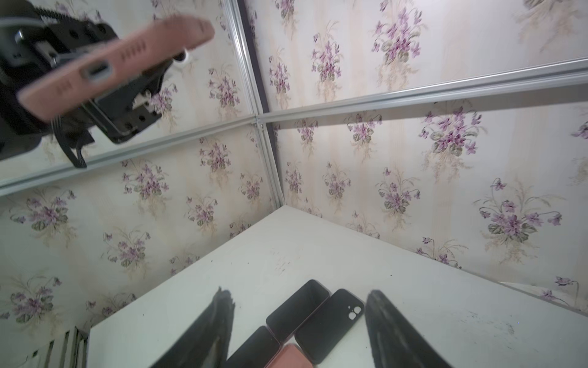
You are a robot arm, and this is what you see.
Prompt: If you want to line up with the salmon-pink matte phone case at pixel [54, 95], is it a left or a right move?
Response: Left, I think.

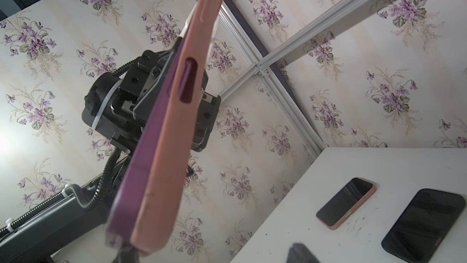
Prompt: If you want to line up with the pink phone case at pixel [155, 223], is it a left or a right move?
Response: Left, I think.

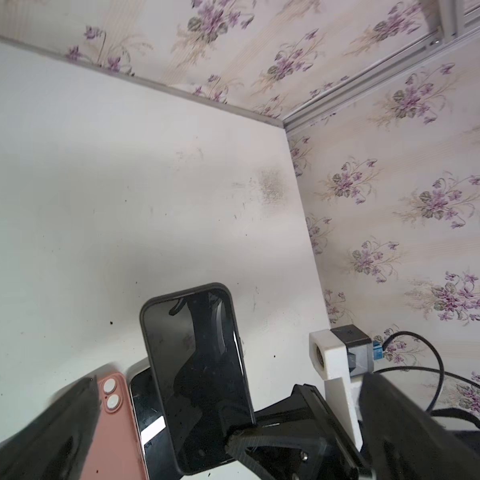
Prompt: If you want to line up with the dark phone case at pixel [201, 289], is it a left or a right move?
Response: Left, I think.

